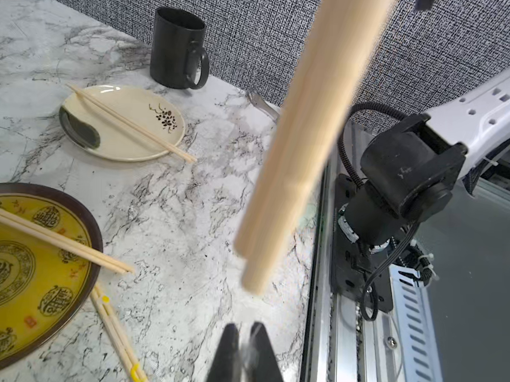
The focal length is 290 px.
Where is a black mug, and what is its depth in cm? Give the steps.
Pixel: (178, 54)
Opposite edges: (152, 46), (204, 50)
Size in the image = √((204 − 152)² + (50 − 46)²) = 52 px
Actual size ≈ 8.4 cm
Distance = focal length × actual size / size in the image = 290 × 8.4 / 52 = 46.8 cm
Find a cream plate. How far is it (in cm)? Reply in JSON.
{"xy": [93, 130], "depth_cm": 34.8}
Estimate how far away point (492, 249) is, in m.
0.448
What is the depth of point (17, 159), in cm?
29.3
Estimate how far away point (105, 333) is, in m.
0.216
